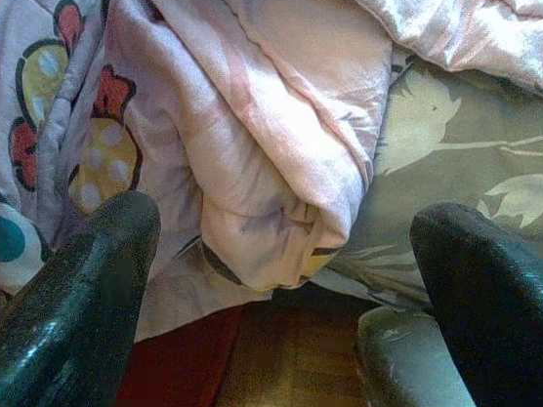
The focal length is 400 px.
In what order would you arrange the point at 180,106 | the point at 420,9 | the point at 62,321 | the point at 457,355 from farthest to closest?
the point at 420,9 > the point at 180,106 > the point at 457,355 > the point at 62,321

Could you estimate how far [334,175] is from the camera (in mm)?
203

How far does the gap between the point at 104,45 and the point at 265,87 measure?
0.326 ft

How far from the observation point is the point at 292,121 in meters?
0.204

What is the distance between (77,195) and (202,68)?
10.9 cm

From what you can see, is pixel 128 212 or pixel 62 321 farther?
pixel 128 212

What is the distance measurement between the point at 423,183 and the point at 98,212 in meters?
0.218

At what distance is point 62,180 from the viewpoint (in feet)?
0.812

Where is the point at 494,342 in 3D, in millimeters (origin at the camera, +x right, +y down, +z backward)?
(40, 25, -71)

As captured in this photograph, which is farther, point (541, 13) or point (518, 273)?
point (541, 13)

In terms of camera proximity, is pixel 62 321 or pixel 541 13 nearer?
pixel 62 321

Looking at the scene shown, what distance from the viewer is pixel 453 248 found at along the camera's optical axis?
0.083 m

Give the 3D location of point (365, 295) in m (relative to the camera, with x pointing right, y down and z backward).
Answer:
(0.089, 0.088, -0.378)

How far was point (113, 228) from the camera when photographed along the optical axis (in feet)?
0.248

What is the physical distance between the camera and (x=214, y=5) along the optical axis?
21.9 cm

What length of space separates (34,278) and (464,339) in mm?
83

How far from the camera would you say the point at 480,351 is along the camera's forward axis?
76mm

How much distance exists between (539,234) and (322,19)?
0.639ft

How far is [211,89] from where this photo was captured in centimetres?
19.7

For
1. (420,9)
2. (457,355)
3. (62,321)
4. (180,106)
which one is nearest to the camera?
(62,321)

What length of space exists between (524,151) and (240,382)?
0.522m

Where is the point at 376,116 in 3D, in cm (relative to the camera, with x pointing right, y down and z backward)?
(6.2, -5.2, -23.2)

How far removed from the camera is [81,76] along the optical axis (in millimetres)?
258
